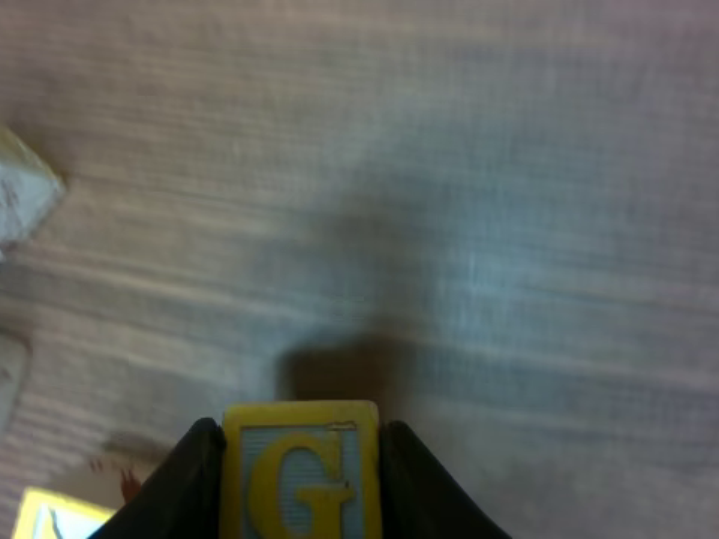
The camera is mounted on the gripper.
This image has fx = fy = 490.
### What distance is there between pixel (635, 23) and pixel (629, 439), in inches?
4.2 in.

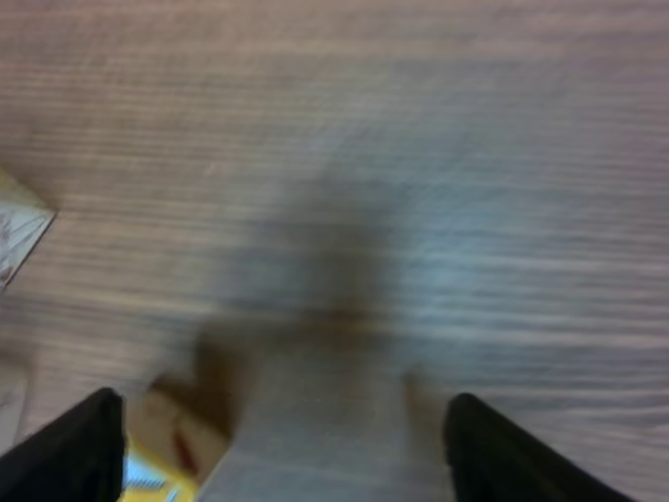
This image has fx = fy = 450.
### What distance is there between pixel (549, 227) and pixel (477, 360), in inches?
1.7 in.

